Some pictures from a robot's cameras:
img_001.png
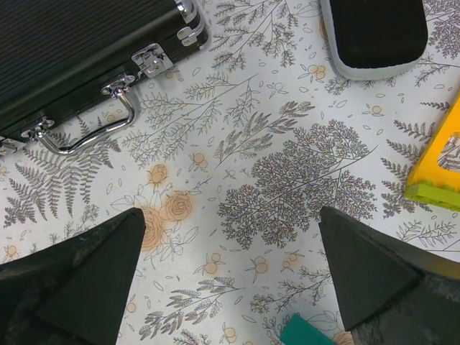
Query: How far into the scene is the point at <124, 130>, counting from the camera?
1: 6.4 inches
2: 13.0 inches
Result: 2
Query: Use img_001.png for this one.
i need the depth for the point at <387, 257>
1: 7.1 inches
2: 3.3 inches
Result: 2
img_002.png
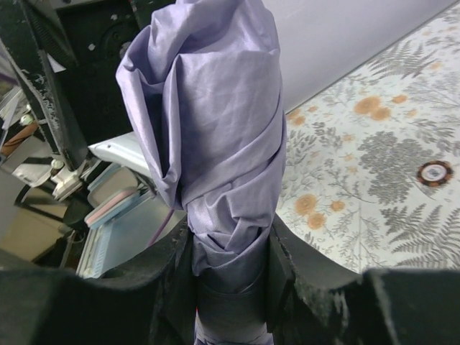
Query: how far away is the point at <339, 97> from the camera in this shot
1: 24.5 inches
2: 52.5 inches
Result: 1
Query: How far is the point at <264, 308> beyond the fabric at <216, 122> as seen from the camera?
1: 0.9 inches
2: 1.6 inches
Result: 1
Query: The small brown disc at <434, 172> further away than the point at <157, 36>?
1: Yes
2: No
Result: 1
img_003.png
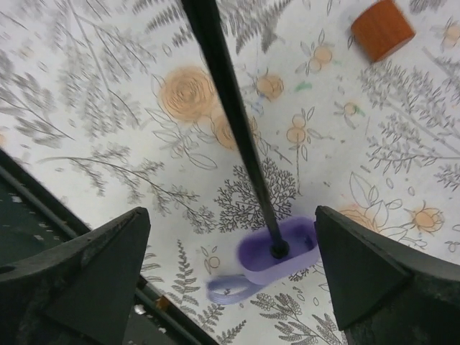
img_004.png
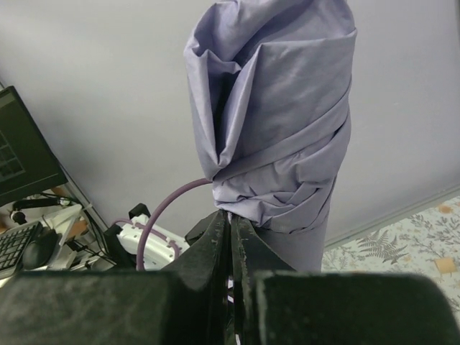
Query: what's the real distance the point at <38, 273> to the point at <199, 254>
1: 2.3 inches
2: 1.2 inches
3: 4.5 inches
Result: 1
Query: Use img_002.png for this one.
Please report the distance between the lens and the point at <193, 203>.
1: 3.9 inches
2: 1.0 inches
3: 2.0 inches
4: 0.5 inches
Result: 1
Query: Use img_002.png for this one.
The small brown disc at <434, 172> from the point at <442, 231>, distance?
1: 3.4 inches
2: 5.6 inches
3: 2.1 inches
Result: 1
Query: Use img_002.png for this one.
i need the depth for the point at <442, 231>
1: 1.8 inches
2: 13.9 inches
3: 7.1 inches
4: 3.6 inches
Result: 2
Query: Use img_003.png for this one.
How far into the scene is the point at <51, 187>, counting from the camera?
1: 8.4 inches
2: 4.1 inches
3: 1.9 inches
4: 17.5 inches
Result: 1
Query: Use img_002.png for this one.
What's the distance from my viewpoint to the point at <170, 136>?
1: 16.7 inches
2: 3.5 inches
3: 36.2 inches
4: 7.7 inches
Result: 2
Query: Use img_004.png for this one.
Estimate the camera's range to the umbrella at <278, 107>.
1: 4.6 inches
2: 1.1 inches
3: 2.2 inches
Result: 1
